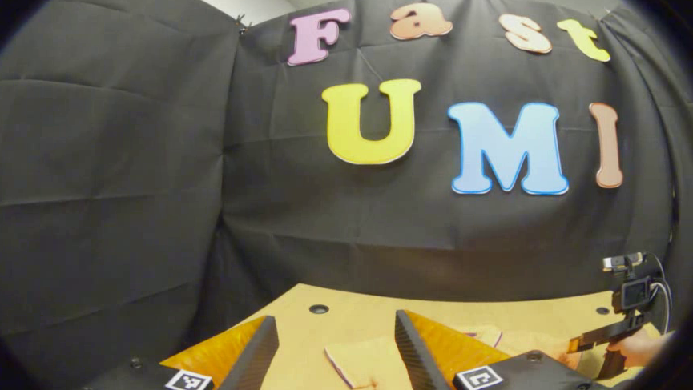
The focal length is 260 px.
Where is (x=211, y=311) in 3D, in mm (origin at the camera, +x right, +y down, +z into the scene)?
(-651, 643, 1005)

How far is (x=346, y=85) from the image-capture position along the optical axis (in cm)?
98.4

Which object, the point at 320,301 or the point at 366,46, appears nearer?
the point at 320,301

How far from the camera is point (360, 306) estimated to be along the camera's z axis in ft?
2.38

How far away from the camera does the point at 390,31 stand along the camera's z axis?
0.95 m

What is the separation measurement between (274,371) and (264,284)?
0.67m

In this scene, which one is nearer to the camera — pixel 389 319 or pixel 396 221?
pixel 389 319

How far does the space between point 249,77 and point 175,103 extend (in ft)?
1.48

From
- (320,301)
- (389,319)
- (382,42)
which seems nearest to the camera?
(389,319)

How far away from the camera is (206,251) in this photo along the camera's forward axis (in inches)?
39.66

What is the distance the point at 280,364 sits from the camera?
41.3 centimetres

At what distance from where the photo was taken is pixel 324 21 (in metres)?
1.07

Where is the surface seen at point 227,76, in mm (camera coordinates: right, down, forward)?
(-656, -764, 1187)

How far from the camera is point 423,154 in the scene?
0.83 metres

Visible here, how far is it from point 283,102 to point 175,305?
3.655ft

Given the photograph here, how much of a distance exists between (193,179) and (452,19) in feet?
4.72

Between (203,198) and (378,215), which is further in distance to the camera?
(203,198)

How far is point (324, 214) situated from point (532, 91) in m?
0.97

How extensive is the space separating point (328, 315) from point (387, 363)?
0.28m

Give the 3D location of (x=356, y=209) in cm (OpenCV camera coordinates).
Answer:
(3.7, 5.7, 89.6)

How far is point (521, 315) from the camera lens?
21.33 inches

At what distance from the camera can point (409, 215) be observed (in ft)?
2.70

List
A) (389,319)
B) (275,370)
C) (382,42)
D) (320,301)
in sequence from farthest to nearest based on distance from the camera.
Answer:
(382,42) → (320,301) → (389,319) → (275,370)
